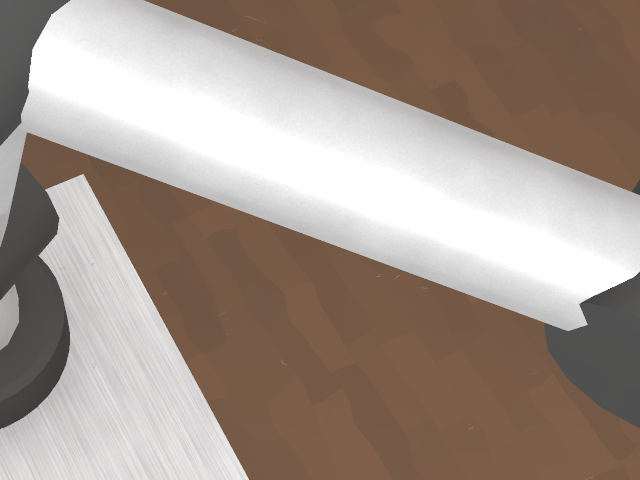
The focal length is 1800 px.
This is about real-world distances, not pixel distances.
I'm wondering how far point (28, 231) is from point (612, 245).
~0.29 meters
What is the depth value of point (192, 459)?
~0.90 meters
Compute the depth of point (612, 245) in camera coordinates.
~0.69 meters
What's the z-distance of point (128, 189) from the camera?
~1.90 meters
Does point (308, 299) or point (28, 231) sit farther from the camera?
point (308, 299)
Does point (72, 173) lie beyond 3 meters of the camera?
no
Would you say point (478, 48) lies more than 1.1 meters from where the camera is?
yes
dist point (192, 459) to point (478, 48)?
~1.18 meters
